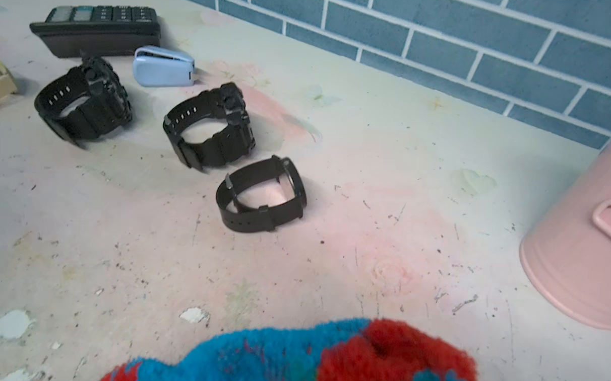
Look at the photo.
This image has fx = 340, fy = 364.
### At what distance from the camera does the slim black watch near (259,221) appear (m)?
0.250 metres.

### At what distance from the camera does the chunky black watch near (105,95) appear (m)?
0.295 metres.

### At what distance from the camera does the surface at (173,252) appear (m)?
0.236 metres.

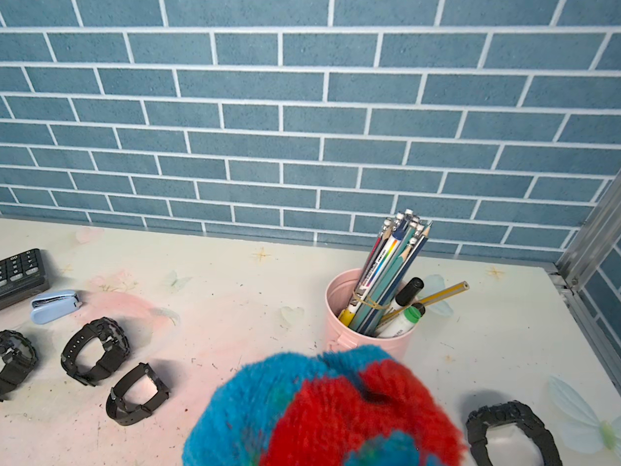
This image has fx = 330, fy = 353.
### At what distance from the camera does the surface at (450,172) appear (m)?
0.556 metres.

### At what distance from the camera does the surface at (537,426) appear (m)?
0.356 metres.

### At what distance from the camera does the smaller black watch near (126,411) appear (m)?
0.330 metres.

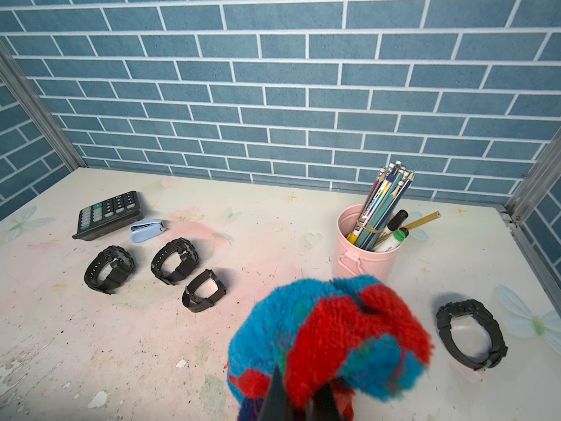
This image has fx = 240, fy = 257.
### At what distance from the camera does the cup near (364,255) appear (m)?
0.310 metres.

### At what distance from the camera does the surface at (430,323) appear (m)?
0.344 metres.

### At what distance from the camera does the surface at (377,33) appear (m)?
0.406 metres.

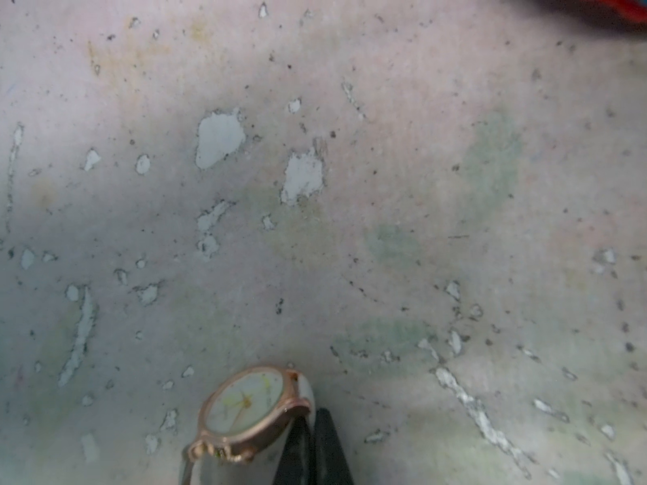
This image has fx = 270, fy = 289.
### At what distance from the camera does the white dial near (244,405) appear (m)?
0.081 metres.

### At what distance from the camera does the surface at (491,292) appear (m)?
0.089 metres.

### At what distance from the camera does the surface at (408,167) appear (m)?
0.094 metres.

